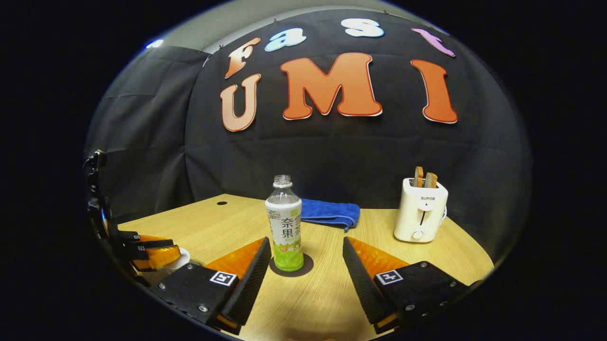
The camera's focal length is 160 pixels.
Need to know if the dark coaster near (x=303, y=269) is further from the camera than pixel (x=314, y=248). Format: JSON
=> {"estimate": false}
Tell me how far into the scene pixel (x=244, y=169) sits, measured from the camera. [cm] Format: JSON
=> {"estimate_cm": 63.3}
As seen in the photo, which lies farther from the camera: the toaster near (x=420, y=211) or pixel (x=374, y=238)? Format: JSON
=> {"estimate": "pixel (x=374, y=238)"}
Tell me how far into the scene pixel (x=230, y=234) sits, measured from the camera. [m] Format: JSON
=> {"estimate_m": 0.363}
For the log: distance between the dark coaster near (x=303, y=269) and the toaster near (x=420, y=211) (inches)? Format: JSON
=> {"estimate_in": 10.8}
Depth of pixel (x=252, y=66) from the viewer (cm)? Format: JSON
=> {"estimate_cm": 51.5}
